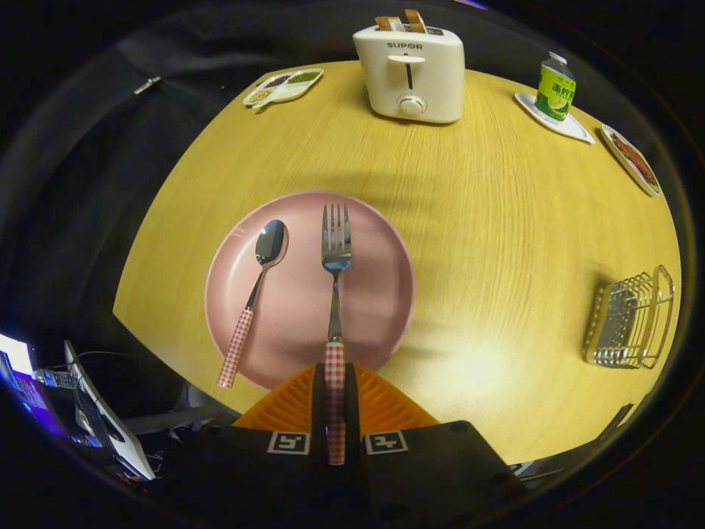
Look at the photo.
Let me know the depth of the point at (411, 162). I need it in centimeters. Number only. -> 26.7
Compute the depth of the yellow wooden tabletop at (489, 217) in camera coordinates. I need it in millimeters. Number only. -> 227
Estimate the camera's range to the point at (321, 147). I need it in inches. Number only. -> 11.9
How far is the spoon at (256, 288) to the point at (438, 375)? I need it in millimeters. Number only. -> 201
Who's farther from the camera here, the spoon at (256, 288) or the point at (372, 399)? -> spoon at (256, 288)
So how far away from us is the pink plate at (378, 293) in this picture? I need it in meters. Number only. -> 0.218
